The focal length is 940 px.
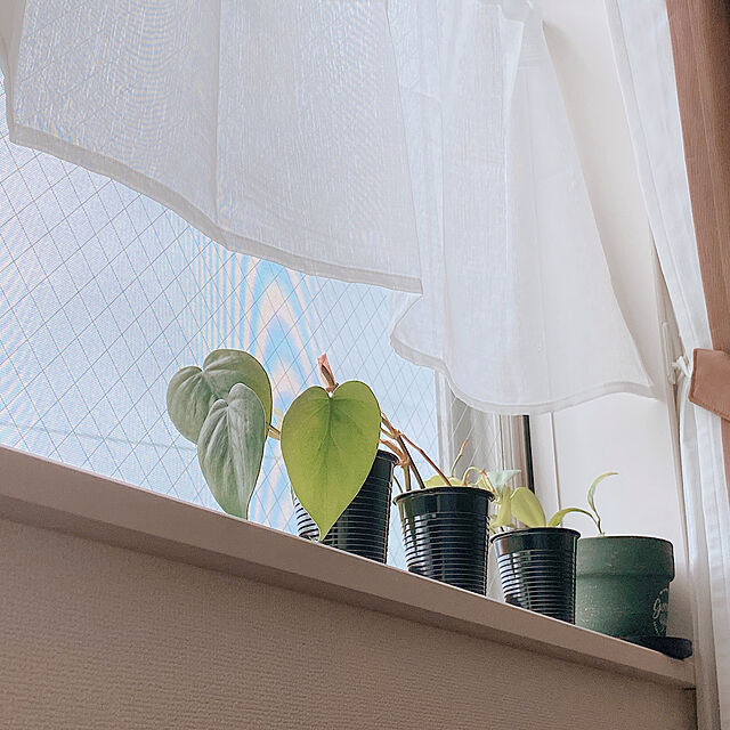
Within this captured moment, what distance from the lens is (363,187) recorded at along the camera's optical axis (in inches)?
37.5

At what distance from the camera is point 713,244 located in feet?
4.27

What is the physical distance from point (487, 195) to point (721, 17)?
49cm

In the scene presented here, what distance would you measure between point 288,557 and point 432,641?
0.83ft

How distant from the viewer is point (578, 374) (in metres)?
1.29

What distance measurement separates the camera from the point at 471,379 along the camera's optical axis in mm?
1159

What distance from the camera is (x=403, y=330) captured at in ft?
3.44

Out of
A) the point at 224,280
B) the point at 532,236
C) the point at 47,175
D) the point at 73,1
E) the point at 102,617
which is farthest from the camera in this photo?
the point at 532,236

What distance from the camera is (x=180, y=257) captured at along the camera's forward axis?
3.33 ft

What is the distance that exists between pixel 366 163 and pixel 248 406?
324 mm

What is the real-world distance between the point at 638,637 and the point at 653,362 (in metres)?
0.42

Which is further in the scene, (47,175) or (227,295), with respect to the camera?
(227,295)

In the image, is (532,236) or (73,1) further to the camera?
(532,236)

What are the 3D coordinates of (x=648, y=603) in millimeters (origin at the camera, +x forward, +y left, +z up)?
(1251, -378, -319)

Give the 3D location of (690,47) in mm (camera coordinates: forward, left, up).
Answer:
(1374, -478, 466)

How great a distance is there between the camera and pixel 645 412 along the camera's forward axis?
56.4 inches

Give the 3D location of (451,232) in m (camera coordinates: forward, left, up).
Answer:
(1.17, -0.11, 0.17)

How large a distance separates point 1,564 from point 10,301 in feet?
1.12

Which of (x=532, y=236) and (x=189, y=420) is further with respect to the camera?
(x=532, y=236)

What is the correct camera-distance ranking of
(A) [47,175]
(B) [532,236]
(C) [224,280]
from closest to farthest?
1. (A) [47,175]
2. (C) [224,280]
3. (B) [532,236]

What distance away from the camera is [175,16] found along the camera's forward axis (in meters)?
0.81

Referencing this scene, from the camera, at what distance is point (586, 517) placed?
56.6 inches

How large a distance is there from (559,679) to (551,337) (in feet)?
1.52
